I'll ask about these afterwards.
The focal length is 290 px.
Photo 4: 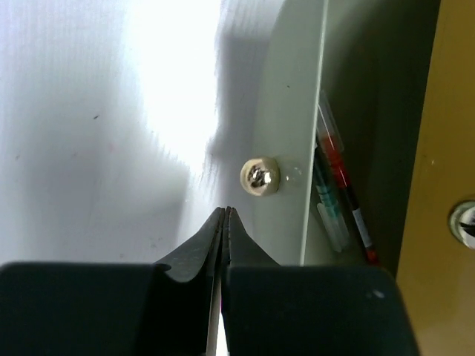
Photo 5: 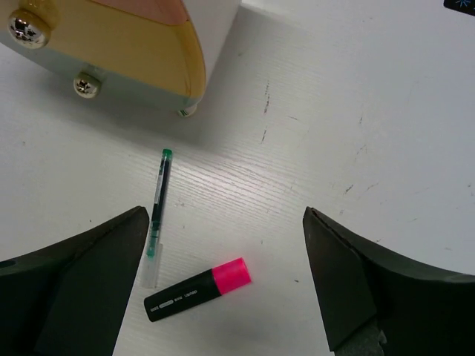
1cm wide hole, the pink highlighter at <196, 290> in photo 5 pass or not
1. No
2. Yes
1
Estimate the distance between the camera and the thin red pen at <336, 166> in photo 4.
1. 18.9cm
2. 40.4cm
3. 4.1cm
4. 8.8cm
1
